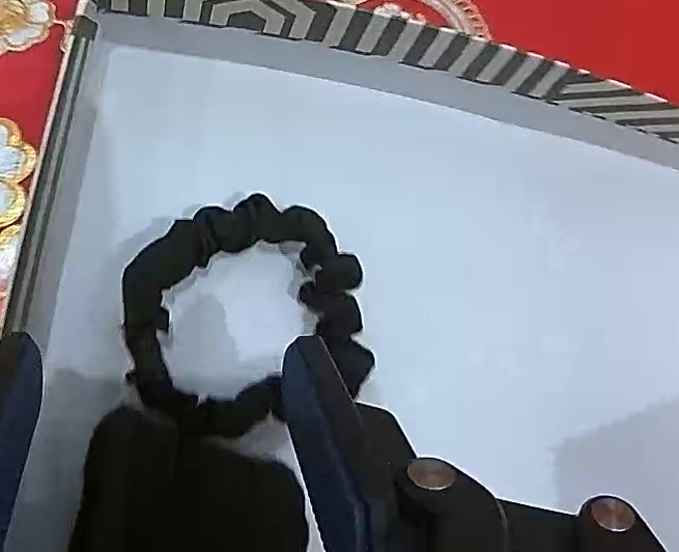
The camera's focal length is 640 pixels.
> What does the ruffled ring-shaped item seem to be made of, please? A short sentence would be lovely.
It seems to be made of gathered fabric.
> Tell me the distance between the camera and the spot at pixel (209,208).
16.5 centimetres.
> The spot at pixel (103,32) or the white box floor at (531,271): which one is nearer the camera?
The spot at pixel (103,32).
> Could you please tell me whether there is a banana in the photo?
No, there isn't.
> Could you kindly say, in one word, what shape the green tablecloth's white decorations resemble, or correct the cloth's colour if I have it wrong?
Red
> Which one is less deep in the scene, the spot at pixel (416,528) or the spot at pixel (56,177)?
The spot at pixel (416,528).
